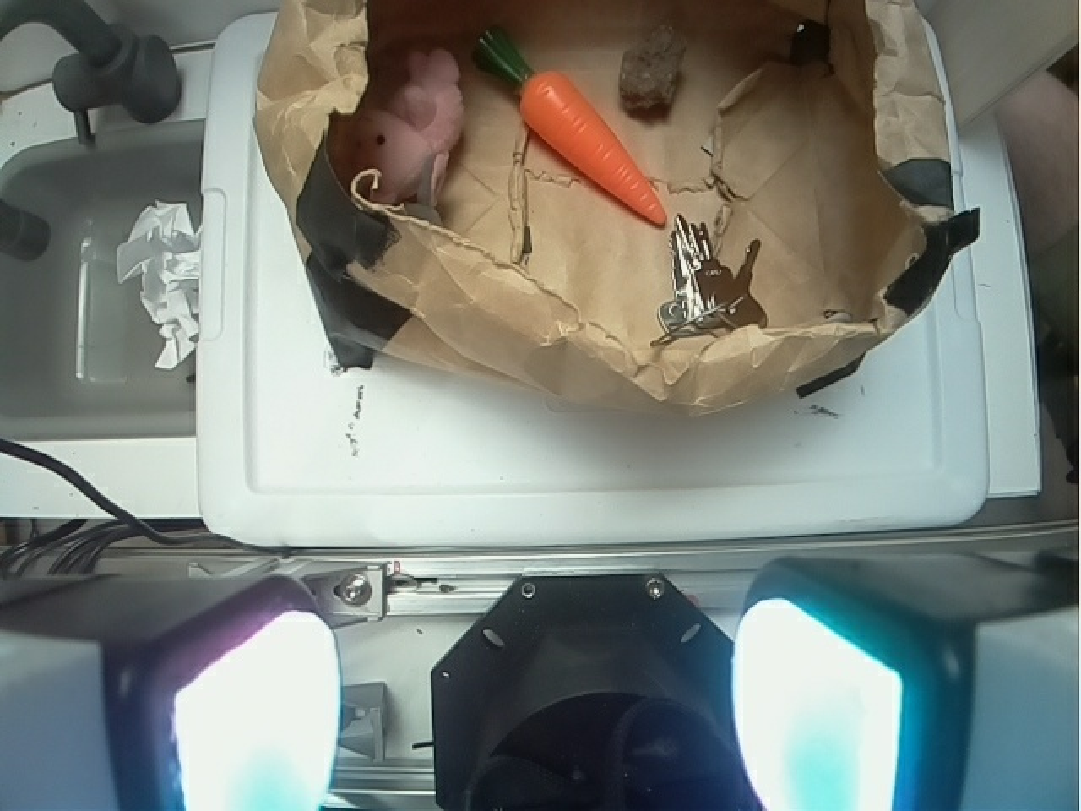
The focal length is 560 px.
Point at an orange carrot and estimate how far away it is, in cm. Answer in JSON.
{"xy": [558, 110], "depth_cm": 27.4}
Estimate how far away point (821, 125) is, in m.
0.28
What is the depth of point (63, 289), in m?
0.30
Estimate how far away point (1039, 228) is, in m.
0.37
